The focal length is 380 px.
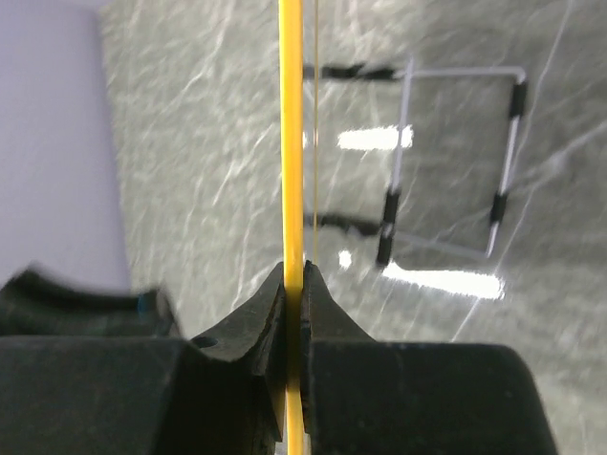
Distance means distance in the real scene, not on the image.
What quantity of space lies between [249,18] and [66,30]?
1.474 feet

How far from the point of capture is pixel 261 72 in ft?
1.487

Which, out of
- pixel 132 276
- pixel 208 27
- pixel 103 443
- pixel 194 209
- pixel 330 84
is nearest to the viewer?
pixel 103 443

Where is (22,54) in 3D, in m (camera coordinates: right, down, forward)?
(-0.482, -0.296, 0.644)

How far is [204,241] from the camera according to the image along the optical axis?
0.593 metres

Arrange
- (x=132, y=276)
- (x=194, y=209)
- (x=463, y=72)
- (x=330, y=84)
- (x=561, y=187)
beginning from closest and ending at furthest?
(x=561, y=187) < (x=463, y=72) < (x=330, y=84) < (x=194, y=209) < (x=132, y=276)

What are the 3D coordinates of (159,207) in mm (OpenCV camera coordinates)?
(-255, -35, 666)

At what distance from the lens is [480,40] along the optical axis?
295mm

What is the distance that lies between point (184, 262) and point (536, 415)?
655 millimetres

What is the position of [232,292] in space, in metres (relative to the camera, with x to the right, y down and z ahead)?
(-0.107, 0.099, 0.569)

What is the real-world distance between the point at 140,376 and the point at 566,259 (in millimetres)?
332

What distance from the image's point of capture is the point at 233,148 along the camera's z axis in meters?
0.510

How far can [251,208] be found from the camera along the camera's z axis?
20.00 inches

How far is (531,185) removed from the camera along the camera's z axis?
0.290 m

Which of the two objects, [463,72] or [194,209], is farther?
[194,209]

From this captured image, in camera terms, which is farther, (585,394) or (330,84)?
(330,84)

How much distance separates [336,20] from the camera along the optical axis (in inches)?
14.78

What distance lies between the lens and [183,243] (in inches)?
25.02

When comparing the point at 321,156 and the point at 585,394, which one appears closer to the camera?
the point at 585,394

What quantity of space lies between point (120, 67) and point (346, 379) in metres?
0.778

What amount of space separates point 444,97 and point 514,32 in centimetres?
6.8

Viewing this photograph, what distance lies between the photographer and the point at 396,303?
388 millimetres

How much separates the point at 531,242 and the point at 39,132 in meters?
0.778
